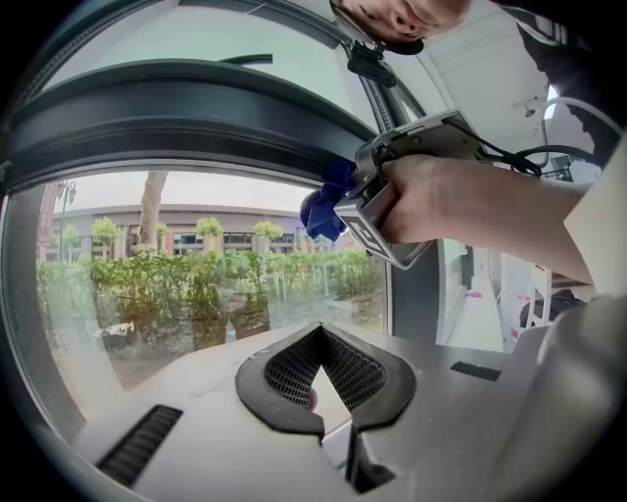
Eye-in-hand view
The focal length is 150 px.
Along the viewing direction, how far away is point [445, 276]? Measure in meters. 0.261 meters
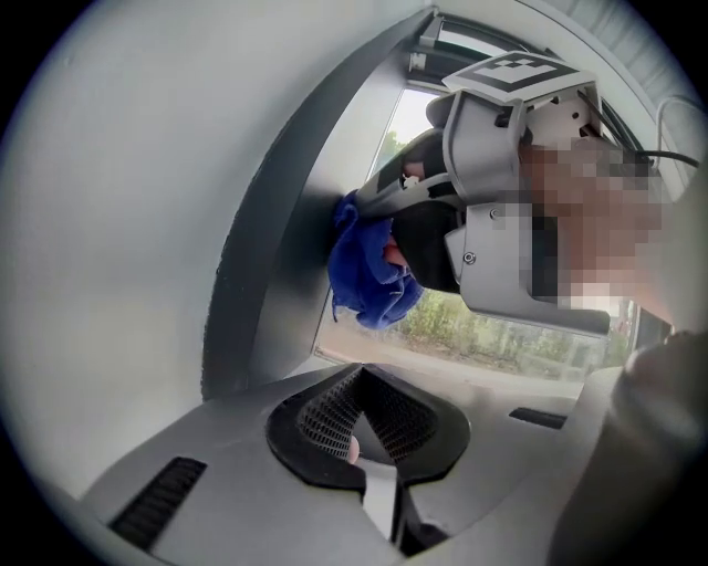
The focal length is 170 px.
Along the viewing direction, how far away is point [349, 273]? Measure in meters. 0.157 meters
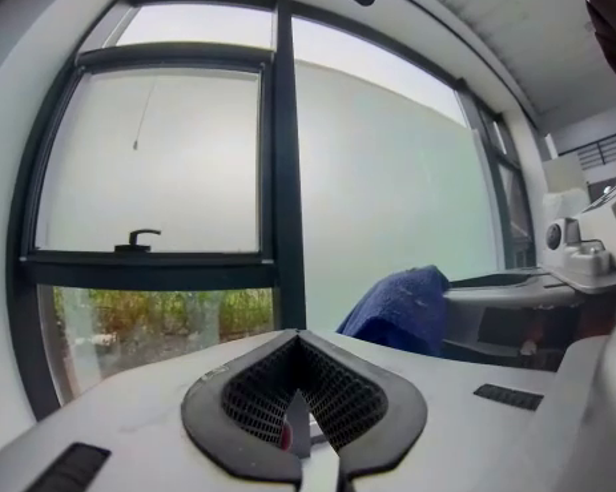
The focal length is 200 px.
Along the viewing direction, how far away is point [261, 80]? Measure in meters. 0.593 meters
